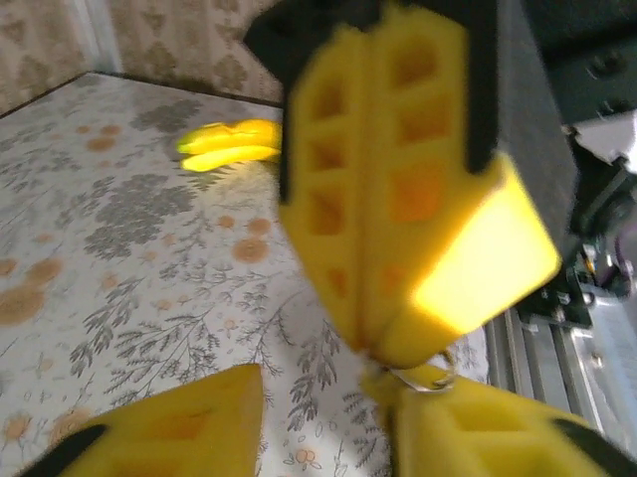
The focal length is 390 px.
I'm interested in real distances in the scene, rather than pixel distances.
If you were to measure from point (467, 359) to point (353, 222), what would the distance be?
0.331 meters

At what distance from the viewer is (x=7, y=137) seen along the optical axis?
0.543m

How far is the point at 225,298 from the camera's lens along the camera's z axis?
37.8 cm

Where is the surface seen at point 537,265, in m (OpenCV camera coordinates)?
(0.039, 0.005, 0.070)

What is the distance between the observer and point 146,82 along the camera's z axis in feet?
2.337

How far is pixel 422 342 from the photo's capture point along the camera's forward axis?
0.070 metres

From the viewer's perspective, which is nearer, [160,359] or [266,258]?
[160,359]

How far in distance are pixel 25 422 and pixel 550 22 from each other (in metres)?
0.380

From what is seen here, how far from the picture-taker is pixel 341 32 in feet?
0.277

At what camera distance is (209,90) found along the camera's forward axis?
0.761 m

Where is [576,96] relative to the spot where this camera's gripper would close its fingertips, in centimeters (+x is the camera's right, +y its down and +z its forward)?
(6.3, -7.1, 0.4)

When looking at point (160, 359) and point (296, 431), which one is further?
point (160, 359)

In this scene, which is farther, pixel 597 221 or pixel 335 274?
pixel 597 221

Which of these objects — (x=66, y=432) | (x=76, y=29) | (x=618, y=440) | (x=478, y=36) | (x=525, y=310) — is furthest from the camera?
(x=76, y=29)

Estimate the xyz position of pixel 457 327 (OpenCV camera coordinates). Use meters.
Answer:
(0.025, 0.016, 0.071)

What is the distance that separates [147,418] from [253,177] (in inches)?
18.87

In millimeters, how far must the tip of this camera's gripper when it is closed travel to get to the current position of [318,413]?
237

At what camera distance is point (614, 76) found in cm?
9.1

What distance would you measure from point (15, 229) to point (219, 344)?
27.6 cm

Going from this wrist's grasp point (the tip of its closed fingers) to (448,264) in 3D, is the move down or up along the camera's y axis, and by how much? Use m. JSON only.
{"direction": "up", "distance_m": 0.030}

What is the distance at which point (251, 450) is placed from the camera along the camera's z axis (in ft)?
0.267

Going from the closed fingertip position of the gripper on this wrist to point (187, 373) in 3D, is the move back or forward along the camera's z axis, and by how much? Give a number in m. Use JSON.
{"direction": "forward", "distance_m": 0.226}

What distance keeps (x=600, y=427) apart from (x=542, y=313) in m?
0.110

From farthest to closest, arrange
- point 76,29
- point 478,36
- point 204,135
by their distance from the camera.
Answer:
point 76,29 → point 204,135 → point 478,36

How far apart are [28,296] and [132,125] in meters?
0.333

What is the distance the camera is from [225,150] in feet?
1.690

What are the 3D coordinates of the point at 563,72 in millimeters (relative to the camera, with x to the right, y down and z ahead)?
(60, -41, 95)
